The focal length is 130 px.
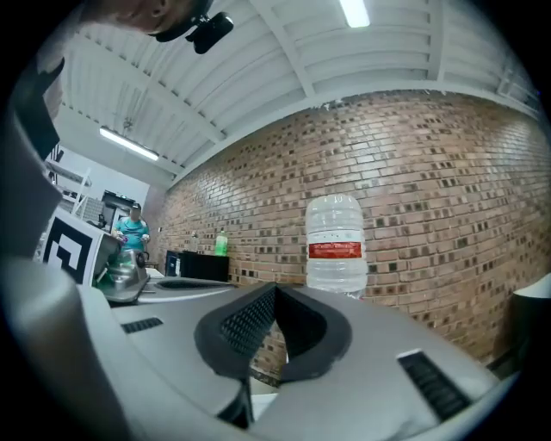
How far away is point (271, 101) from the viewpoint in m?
1.39

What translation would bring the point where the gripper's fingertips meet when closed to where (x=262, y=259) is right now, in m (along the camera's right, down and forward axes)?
(-0.088, 0.253, 0.792)

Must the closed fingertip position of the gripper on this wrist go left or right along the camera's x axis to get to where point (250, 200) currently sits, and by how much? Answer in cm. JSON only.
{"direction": "left", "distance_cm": 21.2}

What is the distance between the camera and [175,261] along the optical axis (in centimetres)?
75.1

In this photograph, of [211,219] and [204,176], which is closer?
[211,219]

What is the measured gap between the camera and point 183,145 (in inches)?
80.42

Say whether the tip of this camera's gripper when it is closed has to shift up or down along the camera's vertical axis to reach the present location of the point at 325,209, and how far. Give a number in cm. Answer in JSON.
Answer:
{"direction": "up", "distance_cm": 7.9}

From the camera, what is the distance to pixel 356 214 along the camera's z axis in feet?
1.44

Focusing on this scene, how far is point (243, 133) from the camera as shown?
4.953 ft

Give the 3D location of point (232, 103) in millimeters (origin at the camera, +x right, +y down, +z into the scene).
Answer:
(-593, -1545, 1399)

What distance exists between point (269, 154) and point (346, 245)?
1.04 meters

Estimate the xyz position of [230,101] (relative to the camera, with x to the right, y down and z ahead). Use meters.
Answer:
(-0.608, -1.557, 1.359)

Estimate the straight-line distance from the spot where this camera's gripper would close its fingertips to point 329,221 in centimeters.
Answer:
39.3

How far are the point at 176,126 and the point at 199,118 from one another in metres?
0.56

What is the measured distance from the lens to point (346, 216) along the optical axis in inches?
16.93

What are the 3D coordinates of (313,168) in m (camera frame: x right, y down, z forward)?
(0.273, -0.345, 0.877)

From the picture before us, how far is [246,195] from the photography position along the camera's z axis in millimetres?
1146

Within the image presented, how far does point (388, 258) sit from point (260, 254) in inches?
31.29

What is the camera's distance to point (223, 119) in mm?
1629

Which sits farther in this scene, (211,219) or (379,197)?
(211,219)

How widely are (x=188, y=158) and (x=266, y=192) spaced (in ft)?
8.29

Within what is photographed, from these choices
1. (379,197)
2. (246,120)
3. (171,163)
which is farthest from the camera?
(171,163)

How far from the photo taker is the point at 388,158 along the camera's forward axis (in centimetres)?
62.7

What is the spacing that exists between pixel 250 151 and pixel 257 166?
0.30 m

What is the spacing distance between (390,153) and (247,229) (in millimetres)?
1164

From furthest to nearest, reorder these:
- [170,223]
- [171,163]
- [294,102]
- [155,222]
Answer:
[155,222], [171,163], [170,223], [294,102]

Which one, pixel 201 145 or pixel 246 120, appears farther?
pixel 201 145
